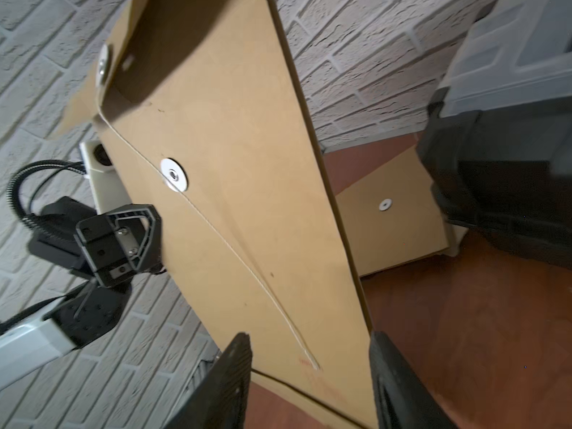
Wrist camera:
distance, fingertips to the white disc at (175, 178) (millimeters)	149
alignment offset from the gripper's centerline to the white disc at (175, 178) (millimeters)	102 left and 26 up
